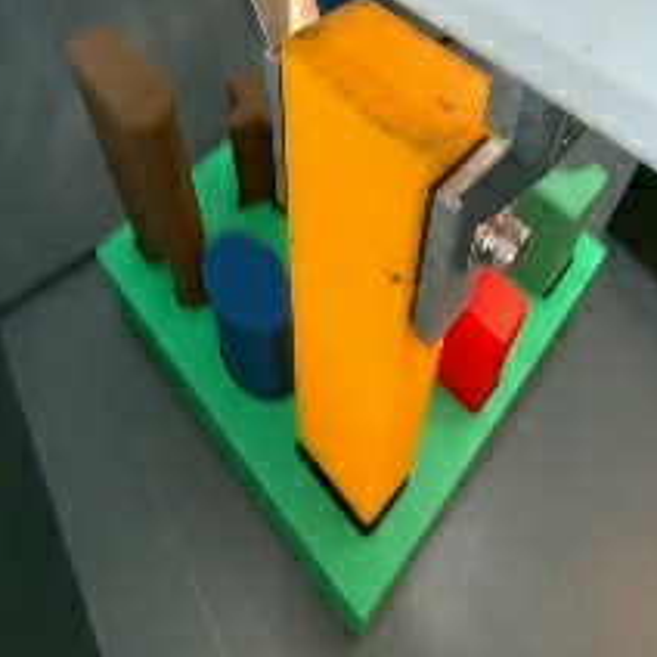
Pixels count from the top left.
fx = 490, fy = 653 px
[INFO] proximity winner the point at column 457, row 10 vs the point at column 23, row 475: the point at column 457, row 10
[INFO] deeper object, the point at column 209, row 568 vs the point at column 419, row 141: the point at column 209, row 568
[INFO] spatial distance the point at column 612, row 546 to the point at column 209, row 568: 23.1 centimeters
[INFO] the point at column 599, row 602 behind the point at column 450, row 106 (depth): 14.8 centimeters
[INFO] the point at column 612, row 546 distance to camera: 27.5 centimeters
